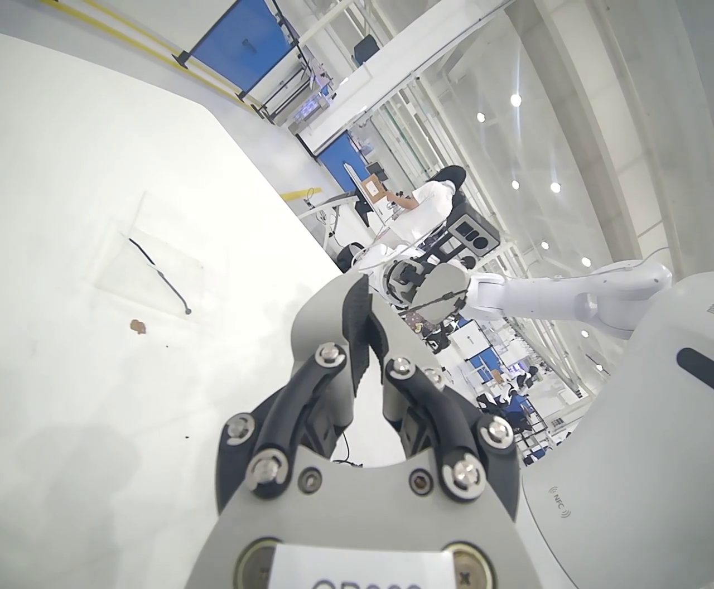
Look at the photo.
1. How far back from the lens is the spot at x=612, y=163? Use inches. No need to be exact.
Close to 118 inches.
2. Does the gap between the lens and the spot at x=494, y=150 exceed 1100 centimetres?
No.
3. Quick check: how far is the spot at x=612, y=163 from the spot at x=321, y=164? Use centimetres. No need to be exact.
The distance is about 445 centimetres.
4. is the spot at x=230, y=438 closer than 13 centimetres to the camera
Yes.
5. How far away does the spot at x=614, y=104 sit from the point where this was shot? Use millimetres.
Approximately 2700 millimetres.
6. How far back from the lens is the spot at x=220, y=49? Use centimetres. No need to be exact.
Estimated at 273 centimetres.
